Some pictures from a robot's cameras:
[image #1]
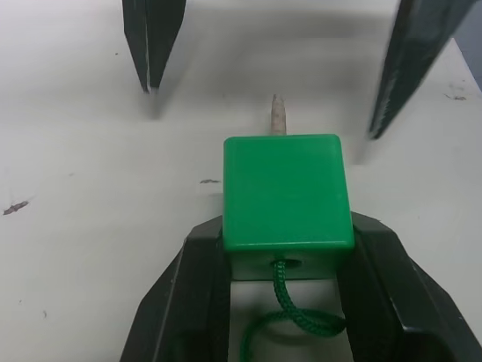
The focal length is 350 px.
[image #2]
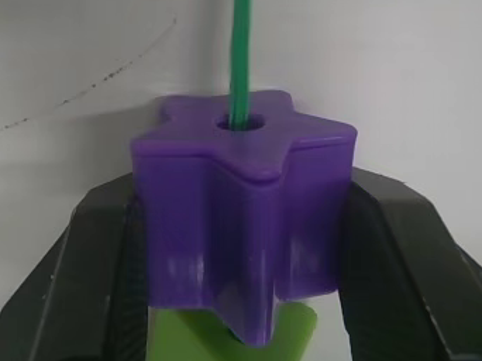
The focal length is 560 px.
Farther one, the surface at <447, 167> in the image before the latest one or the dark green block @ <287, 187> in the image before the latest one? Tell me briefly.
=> The farther one is the surface at <447, 167> in the image before the latest one.
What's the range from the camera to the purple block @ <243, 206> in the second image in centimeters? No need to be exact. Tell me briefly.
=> Roughly 8 cm.
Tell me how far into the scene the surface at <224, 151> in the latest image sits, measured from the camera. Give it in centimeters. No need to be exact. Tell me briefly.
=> Maybe 8 cm.
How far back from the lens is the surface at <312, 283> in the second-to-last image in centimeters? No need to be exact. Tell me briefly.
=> The camera is 9 cm from the surface at <312, 283> in the second-to-last image.
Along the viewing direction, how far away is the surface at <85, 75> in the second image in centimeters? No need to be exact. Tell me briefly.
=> 9 cm, roughly.
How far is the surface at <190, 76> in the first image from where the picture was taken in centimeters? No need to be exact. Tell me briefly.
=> I'd estimate 13 cm.
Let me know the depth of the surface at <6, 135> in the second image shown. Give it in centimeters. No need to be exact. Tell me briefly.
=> It's about 10 cm away.
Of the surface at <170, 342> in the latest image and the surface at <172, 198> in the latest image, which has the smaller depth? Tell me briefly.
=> It looks like the surface at <172, 198> in the latest image is nearer.
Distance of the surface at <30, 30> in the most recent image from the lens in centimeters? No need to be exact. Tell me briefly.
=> Estimated at 9 cm.
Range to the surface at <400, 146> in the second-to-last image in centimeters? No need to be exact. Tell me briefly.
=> Somewhere near 11 cm.
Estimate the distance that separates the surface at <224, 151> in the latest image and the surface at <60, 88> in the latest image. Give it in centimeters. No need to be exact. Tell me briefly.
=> Estimated: 4 cm.
